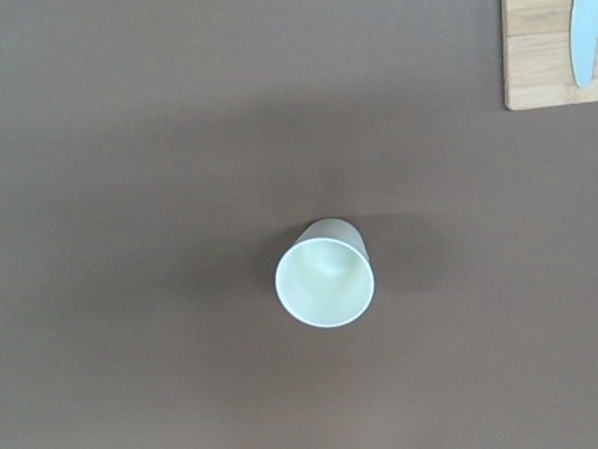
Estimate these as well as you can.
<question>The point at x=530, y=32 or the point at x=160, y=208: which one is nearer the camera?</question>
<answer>The point at x=530, y=32.</answer>
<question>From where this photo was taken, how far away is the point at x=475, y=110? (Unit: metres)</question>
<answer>0.480 m.</answer>
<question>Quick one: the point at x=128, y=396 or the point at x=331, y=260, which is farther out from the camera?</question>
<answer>The point at x=128, y=396.</answer>
